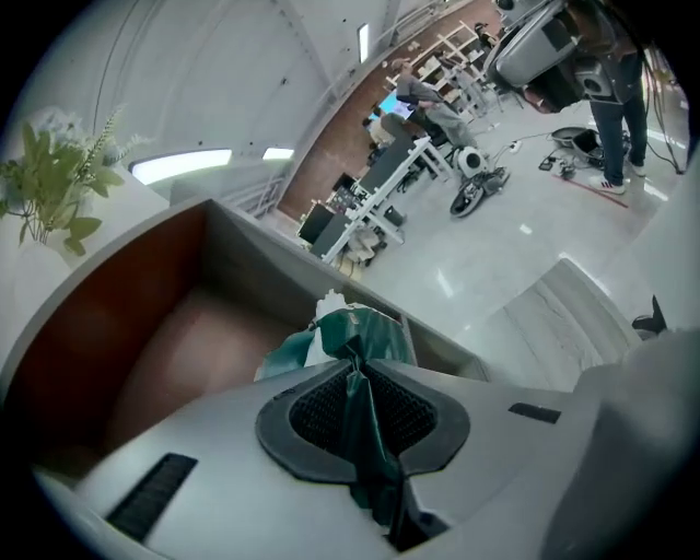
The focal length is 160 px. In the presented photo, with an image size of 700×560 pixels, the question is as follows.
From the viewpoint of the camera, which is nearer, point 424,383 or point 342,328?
point 424,383

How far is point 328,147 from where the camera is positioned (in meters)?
3.56

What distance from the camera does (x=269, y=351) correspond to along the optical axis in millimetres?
194

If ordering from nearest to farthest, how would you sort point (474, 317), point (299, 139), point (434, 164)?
point (474, 317) < point (434, 164) < point (299, 139)

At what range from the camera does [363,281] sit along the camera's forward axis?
111.75 inches

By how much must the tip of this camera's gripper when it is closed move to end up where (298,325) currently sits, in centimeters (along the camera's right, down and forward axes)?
(-9.3, 2.1, 12.2)

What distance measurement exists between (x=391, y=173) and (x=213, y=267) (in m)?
2.20

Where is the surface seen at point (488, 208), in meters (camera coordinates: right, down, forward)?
(1.342, -0.679, 1.321)

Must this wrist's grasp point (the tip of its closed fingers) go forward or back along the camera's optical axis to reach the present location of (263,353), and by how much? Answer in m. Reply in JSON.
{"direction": "forward", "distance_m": 0.076}

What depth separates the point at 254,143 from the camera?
2.11 meters

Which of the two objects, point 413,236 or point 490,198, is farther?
point 413,236

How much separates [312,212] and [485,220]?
211.8 centimetres

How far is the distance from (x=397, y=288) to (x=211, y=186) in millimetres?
3129

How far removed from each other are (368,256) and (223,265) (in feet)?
9.34

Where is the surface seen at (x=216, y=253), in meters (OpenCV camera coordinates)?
(-0.167, -0.027, 0.162)

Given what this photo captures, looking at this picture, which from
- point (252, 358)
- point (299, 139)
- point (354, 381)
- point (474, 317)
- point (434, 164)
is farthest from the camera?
point (299, 139)

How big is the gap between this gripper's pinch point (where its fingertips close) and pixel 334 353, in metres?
0.02

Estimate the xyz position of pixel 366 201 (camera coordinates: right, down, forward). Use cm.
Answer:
(15.9, -99.5, 209.6)

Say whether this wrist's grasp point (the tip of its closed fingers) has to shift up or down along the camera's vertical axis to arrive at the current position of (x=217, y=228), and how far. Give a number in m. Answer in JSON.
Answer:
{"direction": "up", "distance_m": 0.106}

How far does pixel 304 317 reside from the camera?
0.731ft

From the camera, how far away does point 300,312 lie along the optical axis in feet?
0.71

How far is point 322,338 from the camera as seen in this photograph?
11.7 cm

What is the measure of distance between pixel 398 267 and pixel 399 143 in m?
1.59

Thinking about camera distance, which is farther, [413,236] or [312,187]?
[312,187]

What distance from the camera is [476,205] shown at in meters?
1.47

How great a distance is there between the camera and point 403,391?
0.218ft

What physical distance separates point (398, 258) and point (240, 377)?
233.3 centimetres
